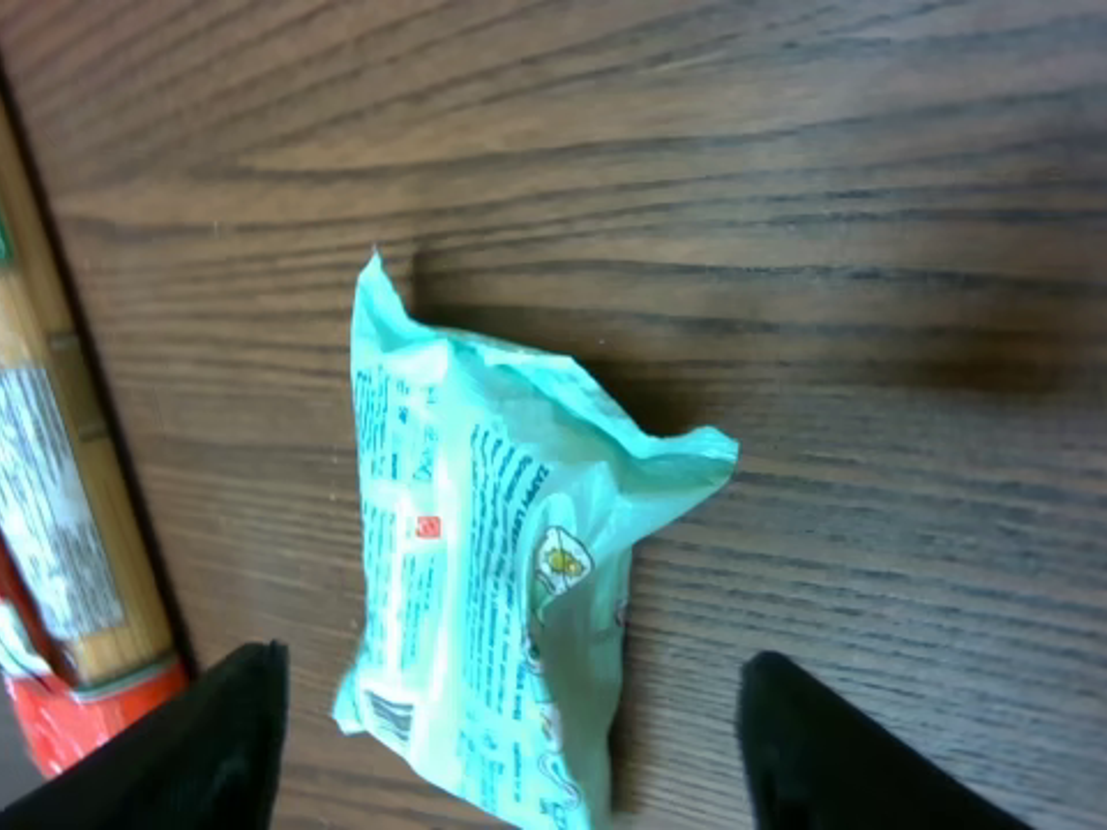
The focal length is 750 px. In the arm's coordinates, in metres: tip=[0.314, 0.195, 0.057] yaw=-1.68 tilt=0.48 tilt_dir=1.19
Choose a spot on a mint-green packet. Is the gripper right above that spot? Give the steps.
Mint-green packet: pixel (517, 480)
Going straight down, the gripper lands at: (600, 576)
Offset right in the picture ≈ -0.016 m
Offset up in the picture ≈ 0.013 m
Picture right, in the arm's axes = (cos(yaw), sin(yaw)) = (cos(-1.68), sin(-1.68)) = (-0.109, -0.994)
Picture up, in the arm's axes = (-sin(yaw), cos(yaw)) = (0.994, -0.109)
Move = offset right × picture right + offset up × picture up = -0.016 × (-0.109, -0.994) + 0.013 × (0.994, -0.109) = (0.015, 0.014) m
Goal = tip + move = (0.314, 0.195) + (0.015, 0.014) = (0.329, 0.209) m
Distance to move = √(0.015² + 0.014²) = 0.021 m
Lined up (within 0.02 m)? 0.021 ≥ 0.02, so no
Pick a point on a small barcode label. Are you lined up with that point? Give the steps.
Small barcode label: pixel (390, 713)
Going straight down, the gripper lands at: (600, 576)
Offset right in the picture ≈ -0.054 m
Offset up in the picture ≈ -0.057 m
Picture right, in the arm's axes = (cos(yaw), sin(yaw)) = (cos(-1.68), sin(-1.68)) = (-0.109, -0.994)
Picture up, in the arm's axes = (-sin(yaw), cos(yaw)) = (0.994, -0.109)
Move = offset right × picture right + offset up × picture up = -0.054 × (-0.109, -0.994) + (-0.057) × (0.994, -0.109) = (-0.051, 0.060) m
Goal = tip + move = (0.314, 0.195) + (-0.051, 0.060) = (0.263, 0.255) m
Distance to move = √((-0.051)² + 0.060²) = 0.079 m
Lined up (within 0.02 m)? 0.079 ≥ 0.02, so no
